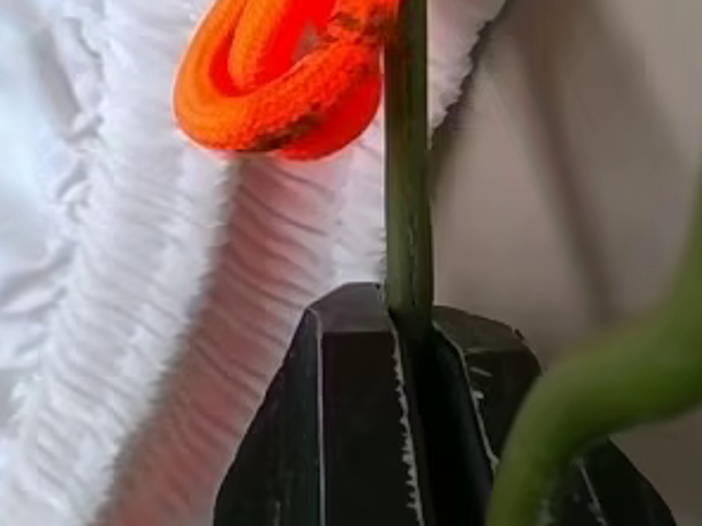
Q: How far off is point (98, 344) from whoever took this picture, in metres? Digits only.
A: 0.122
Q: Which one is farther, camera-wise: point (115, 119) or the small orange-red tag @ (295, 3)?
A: point (115, 119)
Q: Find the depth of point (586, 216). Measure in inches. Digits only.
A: 4.1
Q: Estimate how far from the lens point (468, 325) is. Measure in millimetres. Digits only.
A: 80
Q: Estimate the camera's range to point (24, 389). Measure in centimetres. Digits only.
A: 14.3
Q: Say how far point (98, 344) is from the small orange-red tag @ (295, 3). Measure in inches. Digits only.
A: 2.5
